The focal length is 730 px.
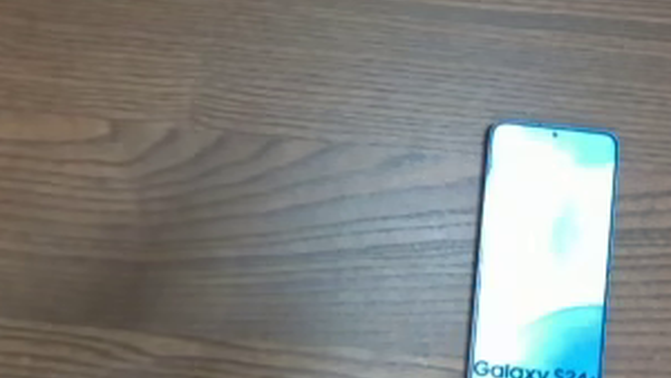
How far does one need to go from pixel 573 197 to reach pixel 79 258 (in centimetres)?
29.1

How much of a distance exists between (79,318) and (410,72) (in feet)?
0.802

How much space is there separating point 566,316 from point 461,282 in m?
0.062

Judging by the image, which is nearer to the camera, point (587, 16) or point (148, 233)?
point (148, 233)

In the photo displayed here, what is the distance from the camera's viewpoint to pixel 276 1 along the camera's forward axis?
44.5cm

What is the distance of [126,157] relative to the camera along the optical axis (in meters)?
0.425

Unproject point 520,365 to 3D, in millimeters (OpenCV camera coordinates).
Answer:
(104, 101, 421)

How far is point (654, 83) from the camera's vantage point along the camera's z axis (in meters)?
0.457

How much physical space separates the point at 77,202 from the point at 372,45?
200 millimetres

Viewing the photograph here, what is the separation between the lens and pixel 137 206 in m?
0.422

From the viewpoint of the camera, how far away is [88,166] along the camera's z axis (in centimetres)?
42.2

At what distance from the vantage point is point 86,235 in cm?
41.7

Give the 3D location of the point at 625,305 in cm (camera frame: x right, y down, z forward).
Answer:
(16.8, 6.9, 43.8)

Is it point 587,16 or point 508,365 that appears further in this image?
point 587,16

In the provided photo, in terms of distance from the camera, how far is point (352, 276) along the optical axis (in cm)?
42.7

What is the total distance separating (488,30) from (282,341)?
0.223 metres

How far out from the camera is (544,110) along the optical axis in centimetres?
44.9

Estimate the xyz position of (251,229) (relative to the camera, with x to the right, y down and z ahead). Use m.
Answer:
(-0.050, 0.024, 0.426)

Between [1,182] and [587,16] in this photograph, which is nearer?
[1,182]

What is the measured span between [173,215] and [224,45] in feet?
0.351

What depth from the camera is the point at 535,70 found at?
0.452m
